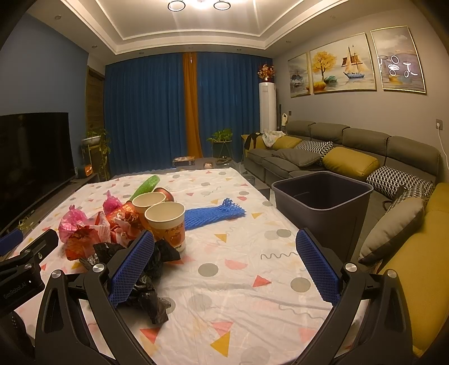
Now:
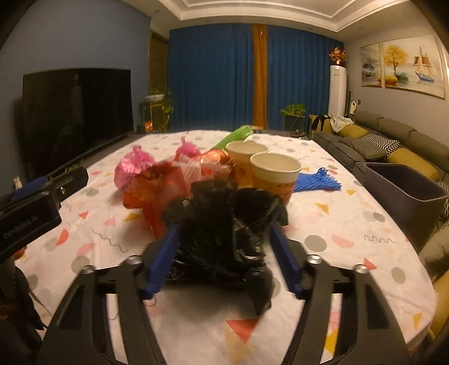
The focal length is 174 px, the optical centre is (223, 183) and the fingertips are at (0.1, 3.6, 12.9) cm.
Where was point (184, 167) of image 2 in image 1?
[98, 227]
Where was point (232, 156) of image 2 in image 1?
[136, 209]
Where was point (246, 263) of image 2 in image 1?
[137, 290]
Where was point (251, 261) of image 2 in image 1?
[140, 288]
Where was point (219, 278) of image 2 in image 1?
[128, 301]
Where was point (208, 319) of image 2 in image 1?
[129, 328]
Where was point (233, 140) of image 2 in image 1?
[141, 193]
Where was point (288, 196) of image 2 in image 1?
[179, 236]
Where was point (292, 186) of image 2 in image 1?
[179, 228]
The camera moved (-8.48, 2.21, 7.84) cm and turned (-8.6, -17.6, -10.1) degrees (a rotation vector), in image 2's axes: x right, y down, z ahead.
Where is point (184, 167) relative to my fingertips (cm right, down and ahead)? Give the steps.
In image 1: (98, 227)
Lens distortion: too large to triangulate
Estimated depth ~ 19.1 cm
Right of the camera = (x - centre x) * depth / focal length = (184 - 223) * 19.1 / 174 = -4.3 cm
Down from the camera = (y - centre y) * depth / focal length = (167 - 183) * 19.1 / 174 = -1.8 cm
Offset = (right, down, depth) - fingertips = (-4.3, -1.8, 19.1) - (0.1, 3.6, 12.9) = (-4.4, -5.4, 6.2) cm
Between the fingers? no
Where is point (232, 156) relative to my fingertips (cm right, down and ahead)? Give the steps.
In image 1: (136, 209)
Lens distortion: too large to triangulate
Estimated depth ~ 27.1 cm
Right of the camera = (x - centre x) * depth / focal length = (232 - 223) * 27.1 / 174 = 1.4 cm
Down from the camera = (y - centre y) * depth / focal length = (156 - 183) * 27.1 / 174 = -4.2 cm
Offset = (right, down, depth) - fingertips = (1.4, -4.2, 27.1) - (0.1, 3.6, 12.9) = (1.3, -7.8, 14.2) cm
Between the fingers? no
